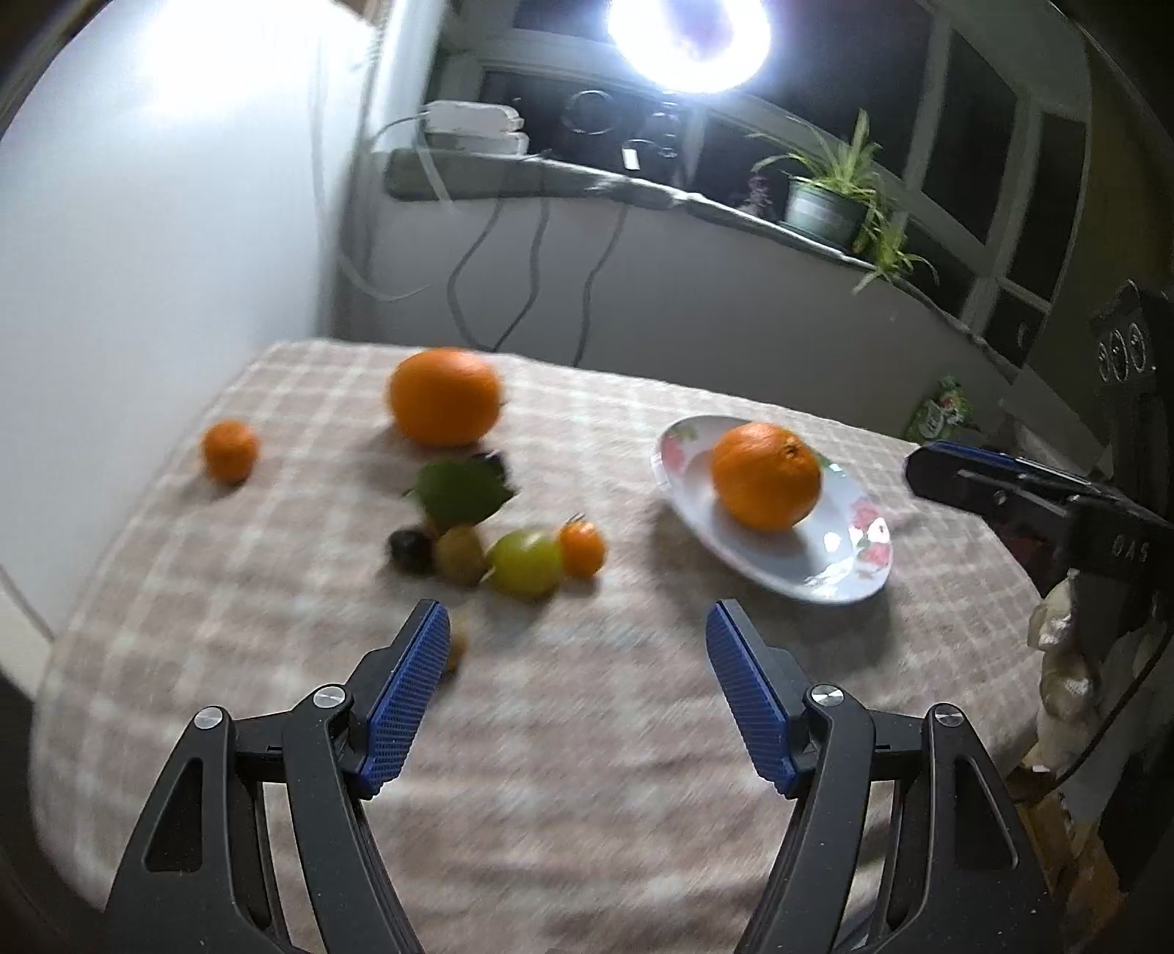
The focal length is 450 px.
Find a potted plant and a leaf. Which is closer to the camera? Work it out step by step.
Potted plant: at (829, 203), depth ≈ 58.9 cm
Leaf: at (454, 492), depth ≈ 20.8 cm
Compare the depths: 20.8 < 58.9
Closer to the camera: leaf
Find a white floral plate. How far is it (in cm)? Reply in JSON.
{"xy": [833, 558], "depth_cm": 26.6}
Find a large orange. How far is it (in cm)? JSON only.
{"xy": [764, 472], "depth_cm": 25.0}
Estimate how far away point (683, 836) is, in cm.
13.0
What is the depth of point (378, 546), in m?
0.213
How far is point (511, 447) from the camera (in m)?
0.304
